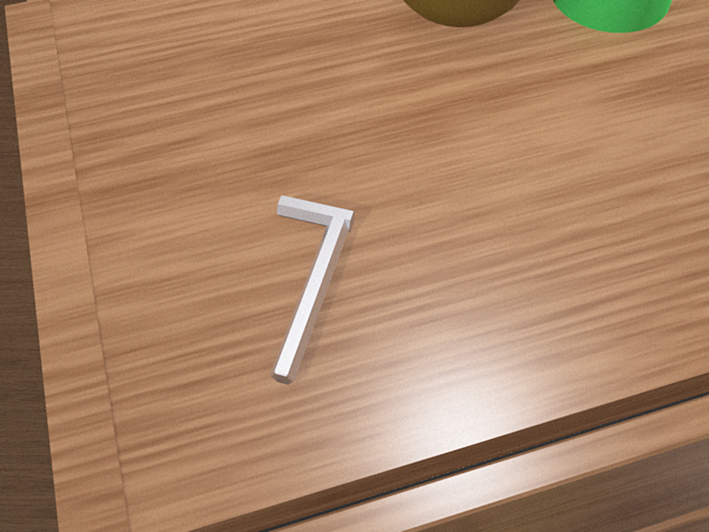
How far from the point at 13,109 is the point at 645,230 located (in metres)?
1.854

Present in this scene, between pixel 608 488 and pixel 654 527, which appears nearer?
pixel 608 488

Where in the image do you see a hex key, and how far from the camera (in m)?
(314, 280), 0.235 m

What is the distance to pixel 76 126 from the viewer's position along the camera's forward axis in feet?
0.914

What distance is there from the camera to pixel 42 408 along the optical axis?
4.726ft

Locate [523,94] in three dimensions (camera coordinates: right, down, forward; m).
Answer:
(0.060, -0.060, 0.285)

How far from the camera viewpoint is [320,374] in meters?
0.225

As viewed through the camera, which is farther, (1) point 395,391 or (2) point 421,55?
(2) point 421,55

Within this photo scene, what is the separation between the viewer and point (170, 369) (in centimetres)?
22.7

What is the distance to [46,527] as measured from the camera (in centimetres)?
132.3

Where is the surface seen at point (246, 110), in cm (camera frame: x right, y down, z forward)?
(-3.8, -5.4, 28.2)

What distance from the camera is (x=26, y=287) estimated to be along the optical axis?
1584 mm

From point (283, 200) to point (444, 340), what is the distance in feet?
0.218

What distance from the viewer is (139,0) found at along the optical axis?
0.316 m

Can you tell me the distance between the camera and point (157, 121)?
11.01 inches

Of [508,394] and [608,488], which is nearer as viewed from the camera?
[508,394]

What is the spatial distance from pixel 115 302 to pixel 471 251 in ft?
0.353

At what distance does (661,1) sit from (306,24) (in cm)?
13.0
